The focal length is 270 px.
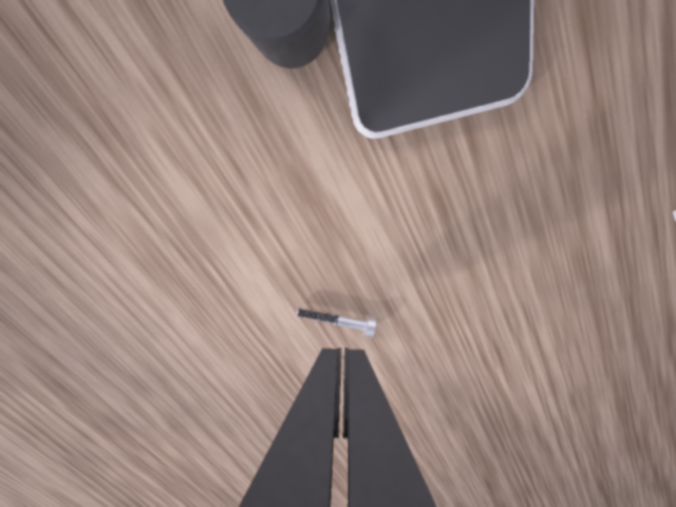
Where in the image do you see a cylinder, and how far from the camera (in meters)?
(283, 27), 0.080 meters

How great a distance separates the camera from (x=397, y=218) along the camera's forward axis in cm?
13.2

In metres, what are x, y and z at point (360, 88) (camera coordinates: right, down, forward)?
(0.009, -0.064, 0.105)

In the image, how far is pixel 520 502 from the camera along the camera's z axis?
0.217m

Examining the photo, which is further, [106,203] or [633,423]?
[633,423]

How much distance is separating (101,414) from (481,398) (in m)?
0.255

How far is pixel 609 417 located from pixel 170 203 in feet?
0.976

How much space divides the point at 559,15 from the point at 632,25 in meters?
0.029

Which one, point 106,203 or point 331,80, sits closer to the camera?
point 331,80

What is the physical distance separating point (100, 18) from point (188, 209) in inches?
3.03

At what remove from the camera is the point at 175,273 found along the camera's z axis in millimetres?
145

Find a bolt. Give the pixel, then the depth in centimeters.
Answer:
(341, 320), 14.5 centimeters

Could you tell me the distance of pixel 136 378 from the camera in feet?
0.569

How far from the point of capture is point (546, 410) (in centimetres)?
17.9

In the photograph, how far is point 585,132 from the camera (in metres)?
0.117

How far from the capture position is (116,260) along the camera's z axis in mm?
143

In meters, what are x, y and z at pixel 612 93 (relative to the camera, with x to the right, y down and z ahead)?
(0.113, -0.066, 0.112)

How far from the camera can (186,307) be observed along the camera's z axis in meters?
0.153
